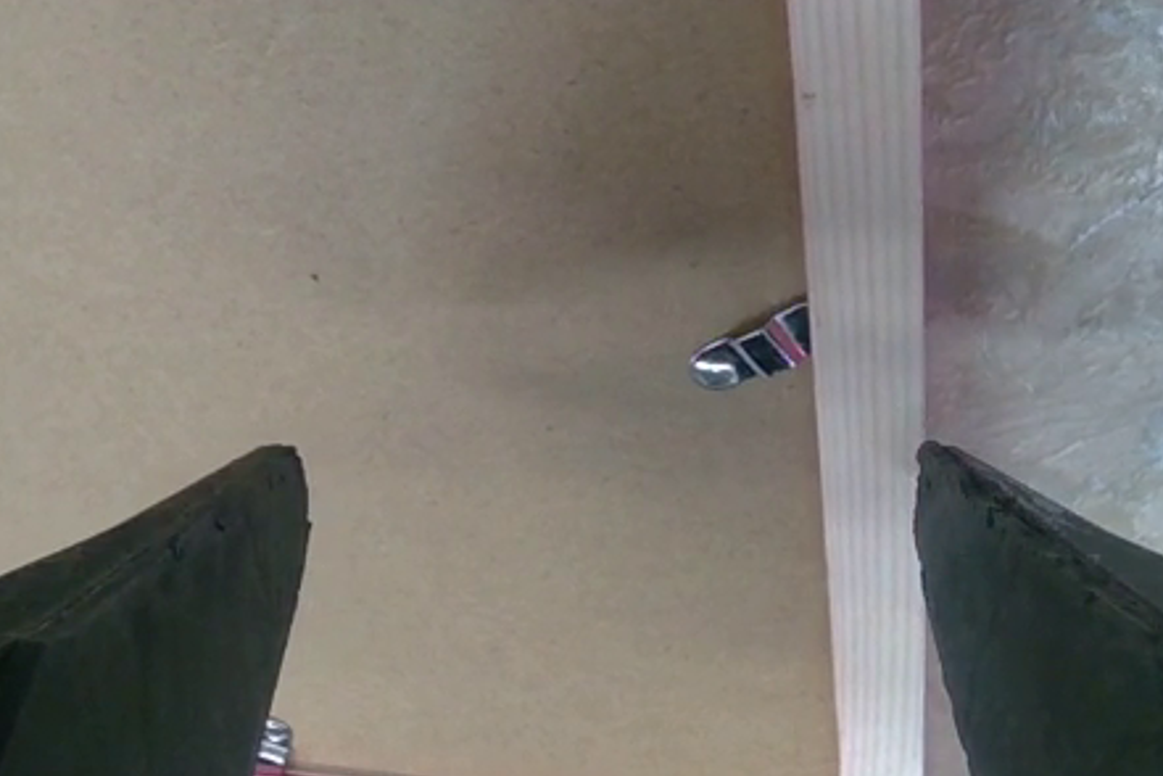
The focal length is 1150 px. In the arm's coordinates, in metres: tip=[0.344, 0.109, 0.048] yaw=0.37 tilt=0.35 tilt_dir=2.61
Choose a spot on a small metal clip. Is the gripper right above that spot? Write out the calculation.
Small metal clip: at (768, 349)
Where the gripper would land: (657, 338)
Offset right in the picture ≈ 0.017 m
Offset up in the picture ≈ 0.002 m
Picture right, in the arm's axes = (cos(yaw), sin(yaw)) = (cos(0.37), sin(0.37)) = (0.932, 0.362)
Picture up, in the arm's axes = (-sin(yaw), cos(yaw)) = (-0.362, 0.932)
Move = offset right × picture right + offset up × picture up = 0.017 × (0.932, 0.362) + 0.002 × (-0.362, 0.932) = (0.015, 0.008) m
Target = tip + move = (0.344, 0.109) + (0.015, 0.008) = (0.359, 0.117) m
Distance to move = √(0.015² + 0.008²) = 0.017 m
Lined up (within 0.02 m)? 0.017 < 0.02, so yes
